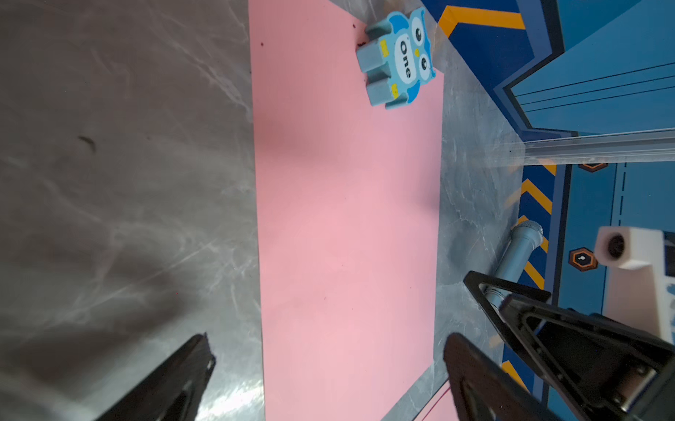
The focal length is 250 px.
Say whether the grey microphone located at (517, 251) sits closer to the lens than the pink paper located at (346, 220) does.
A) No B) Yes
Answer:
A)
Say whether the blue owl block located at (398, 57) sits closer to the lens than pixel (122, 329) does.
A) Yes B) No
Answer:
B)
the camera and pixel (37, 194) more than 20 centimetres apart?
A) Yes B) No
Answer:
B)
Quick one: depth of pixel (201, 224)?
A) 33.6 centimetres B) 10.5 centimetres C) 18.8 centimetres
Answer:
B)
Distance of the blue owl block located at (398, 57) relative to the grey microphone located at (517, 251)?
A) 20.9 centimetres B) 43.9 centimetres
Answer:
B)
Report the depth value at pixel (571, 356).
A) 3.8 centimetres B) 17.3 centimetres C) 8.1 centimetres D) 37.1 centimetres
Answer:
B)
